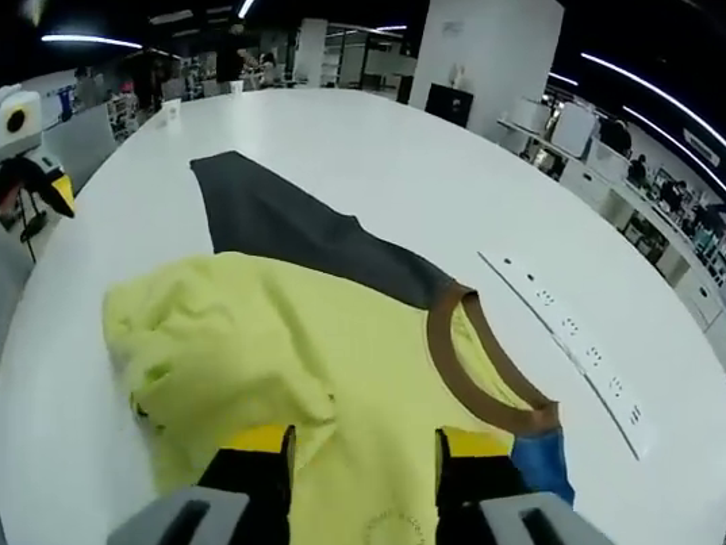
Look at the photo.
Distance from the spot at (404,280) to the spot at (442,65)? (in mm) 2882 mm
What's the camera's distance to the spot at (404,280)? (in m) 0.241 m
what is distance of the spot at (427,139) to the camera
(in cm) 67.2 cm
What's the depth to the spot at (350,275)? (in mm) 239 mm
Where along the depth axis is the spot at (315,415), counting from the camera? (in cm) 12.9 cm
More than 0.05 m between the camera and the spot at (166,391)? yes
